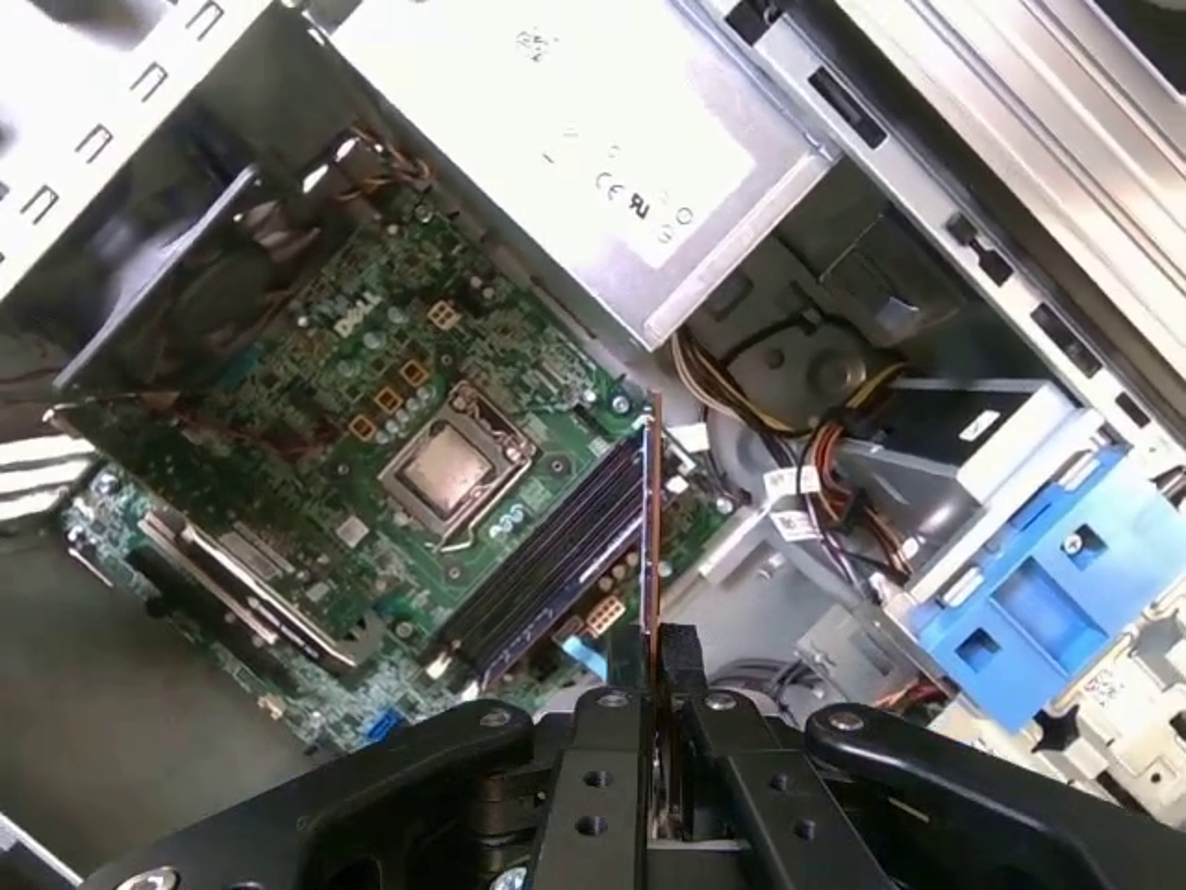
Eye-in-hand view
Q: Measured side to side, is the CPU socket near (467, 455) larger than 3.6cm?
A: yep
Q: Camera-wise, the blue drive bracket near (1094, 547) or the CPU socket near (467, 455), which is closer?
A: the blue drive bracket
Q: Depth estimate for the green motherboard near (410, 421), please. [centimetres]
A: 36.1cm
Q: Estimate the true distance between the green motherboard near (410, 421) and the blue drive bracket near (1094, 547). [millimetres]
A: 283mm
